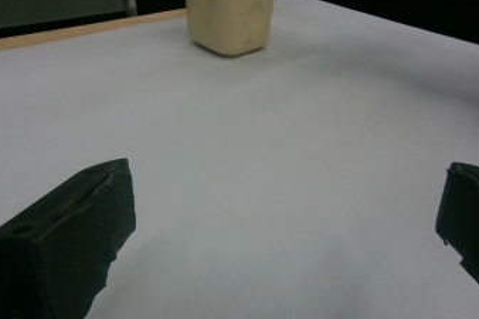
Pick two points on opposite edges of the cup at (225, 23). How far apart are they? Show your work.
True size ≈ 9.8 cm
Edges: (187, 23), (269, 23)
Size in pixels = 269 - 187 = 82 px
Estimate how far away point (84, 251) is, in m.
0.066
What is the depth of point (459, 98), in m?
0.340
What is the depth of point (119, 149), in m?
0.222
